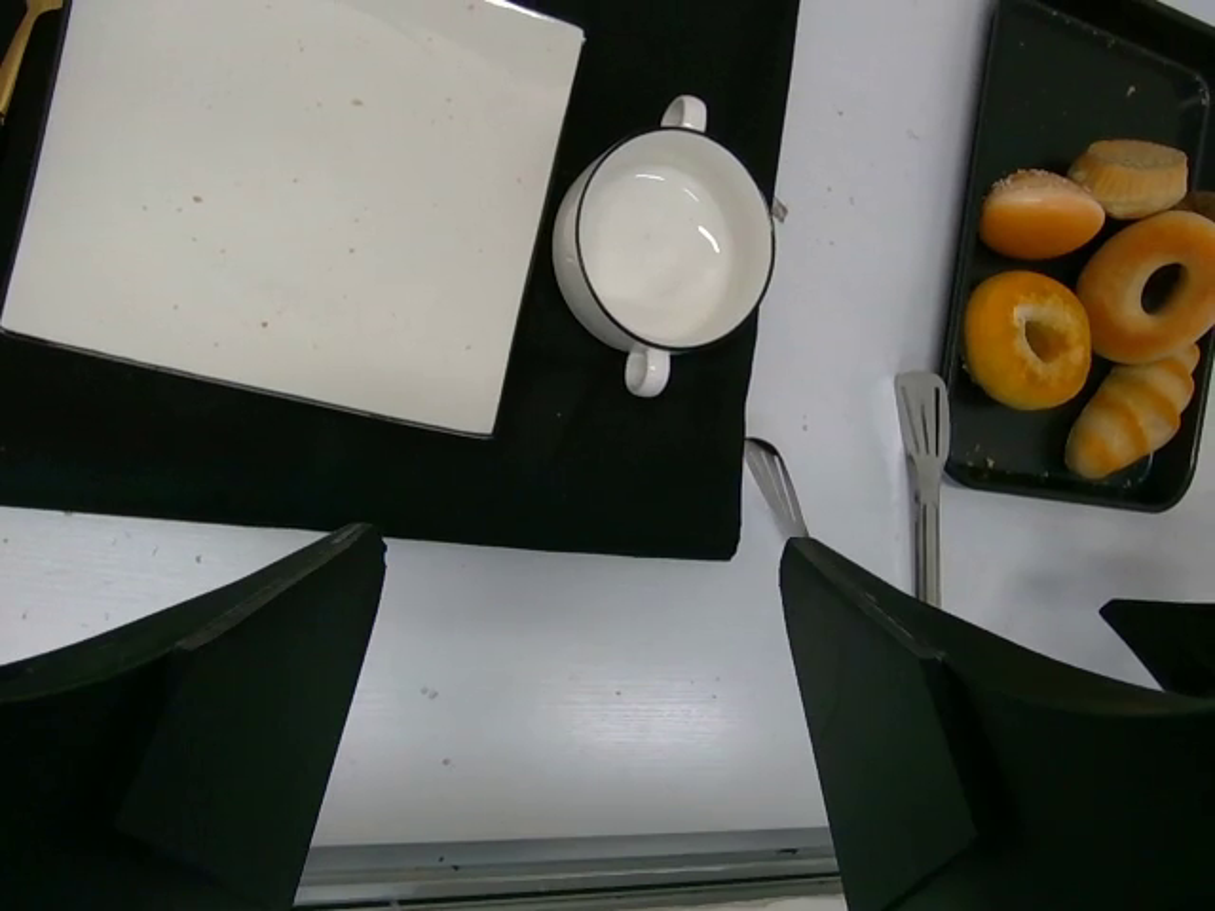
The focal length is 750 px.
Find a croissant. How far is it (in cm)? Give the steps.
Pixel: (1132, 416)
Endpoints: (1102, 386), (1172, 435)
Span in the image = sqrt((1172 - 1102)^2 + (435 - 386)^2) = 85 px
Physical span ≈ 5.7 cm
Distance = focal length * physical span / span in the image = 750 * 5.7 / 85 = 50.3 cm
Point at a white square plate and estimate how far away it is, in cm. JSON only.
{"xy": [289, 198], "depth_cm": 34.3}
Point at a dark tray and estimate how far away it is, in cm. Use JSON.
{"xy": [1083, 71], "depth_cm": 51.0}
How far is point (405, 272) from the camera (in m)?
0.361
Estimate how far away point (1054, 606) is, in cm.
54.0
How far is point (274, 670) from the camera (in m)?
0.103
